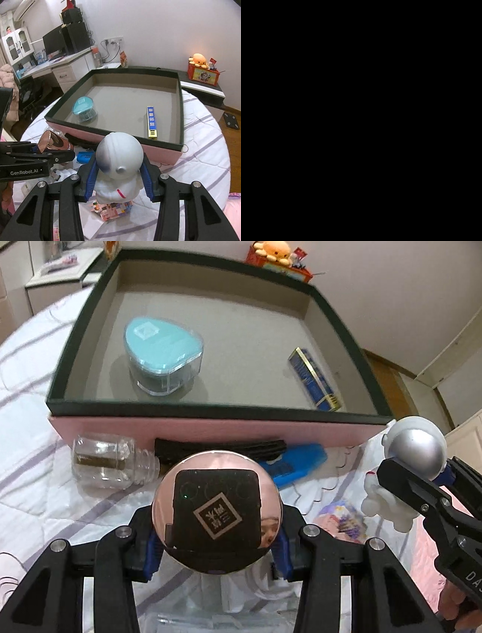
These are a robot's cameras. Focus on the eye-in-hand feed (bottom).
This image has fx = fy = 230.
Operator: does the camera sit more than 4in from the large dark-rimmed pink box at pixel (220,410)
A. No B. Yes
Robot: B. Yes
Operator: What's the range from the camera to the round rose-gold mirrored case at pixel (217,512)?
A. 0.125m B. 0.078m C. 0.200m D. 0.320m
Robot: B. 0.078m
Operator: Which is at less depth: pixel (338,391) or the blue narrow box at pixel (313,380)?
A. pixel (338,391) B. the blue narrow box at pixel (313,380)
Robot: B. the blue narrow box at pixel (313,380)
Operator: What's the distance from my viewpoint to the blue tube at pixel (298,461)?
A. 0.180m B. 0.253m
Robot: A. 0.180m
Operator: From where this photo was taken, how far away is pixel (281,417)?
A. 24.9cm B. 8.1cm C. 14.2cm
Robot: C. 14.2cm
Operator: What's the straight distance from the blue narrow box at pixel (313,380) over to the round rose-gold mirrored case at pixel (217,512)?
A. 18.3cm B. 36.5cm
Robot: A. 18.3cm
